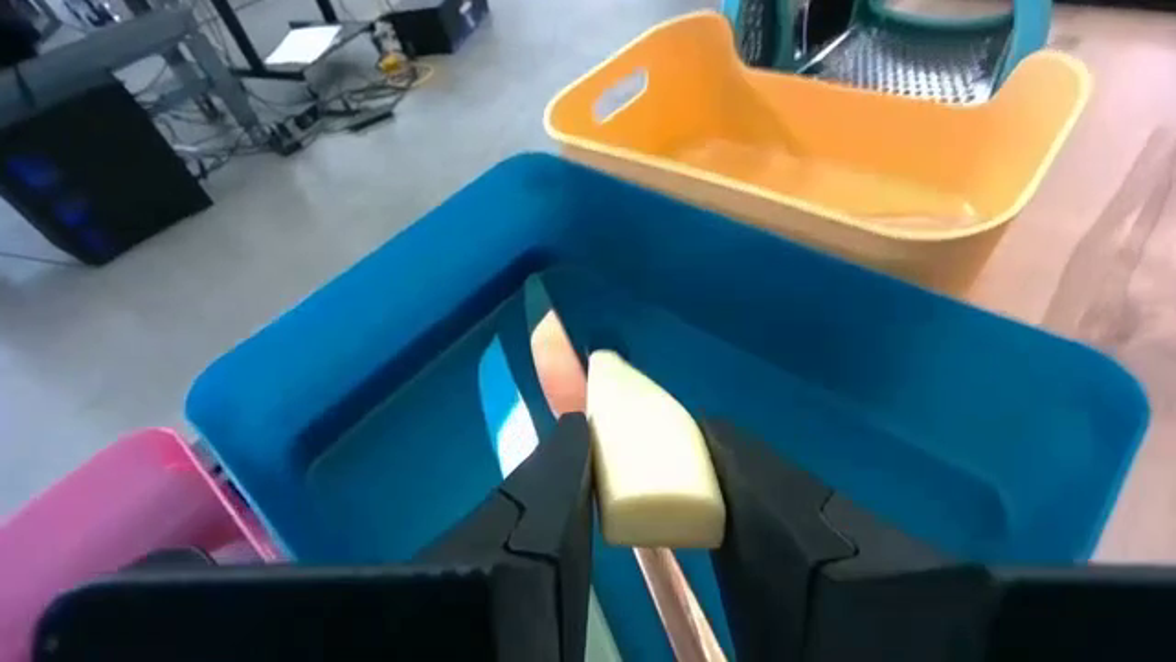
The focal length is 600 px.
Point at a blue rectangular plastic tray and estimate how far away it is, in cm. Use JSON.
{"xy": [993, 359], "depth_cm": 19.5}
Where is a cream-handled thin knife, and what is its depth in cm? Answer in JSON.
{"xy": [640, 451], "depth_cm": 9.0}
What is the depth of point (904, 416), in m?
0.229
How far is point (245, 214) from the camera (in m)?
2.153
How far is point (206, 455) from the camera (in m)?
0.210
